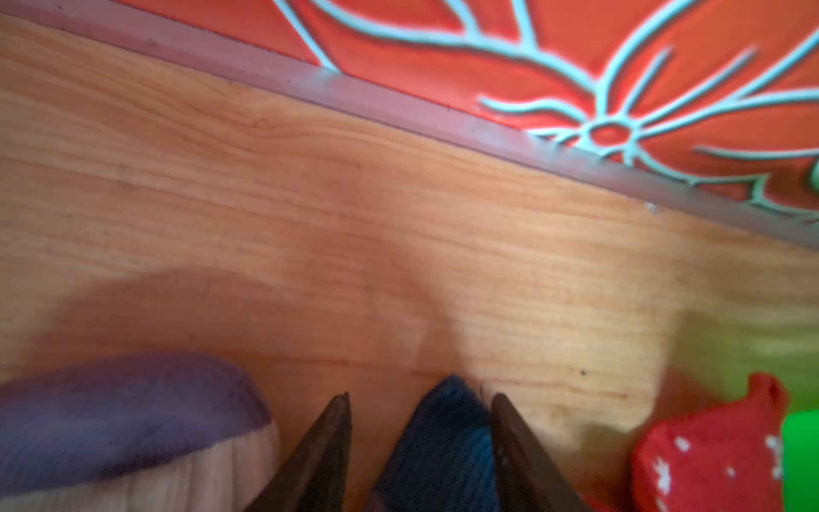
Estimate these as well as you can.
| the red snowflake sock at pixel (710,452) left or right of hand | right |
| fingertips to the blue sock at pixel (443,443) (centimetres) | 1.5 |
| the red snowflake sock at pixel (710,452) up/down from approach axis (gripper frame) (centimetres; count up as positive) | -3.3 |
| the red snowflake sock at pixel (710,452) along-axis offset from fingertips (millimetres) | 6 |
